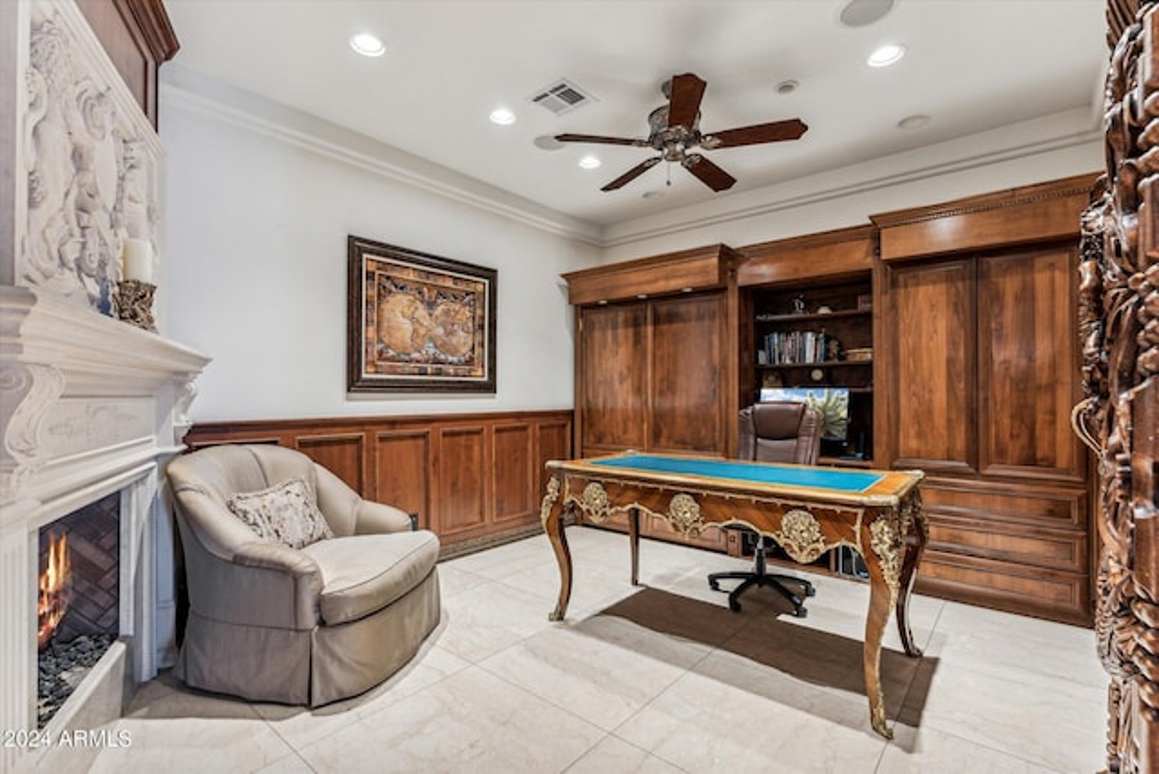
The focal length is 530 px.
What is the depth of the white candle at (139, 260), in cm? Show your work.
Edges: (137, 238), (138, 282)
Actual span ≈ 16.6 cm
Span in pixels = sqrt((138 - 137)^2 + (282 - 238)^2) = 44 px
Depth = focal length * actual span / span in pixels = 530 * 16.6 / 44 = 200.0 cm
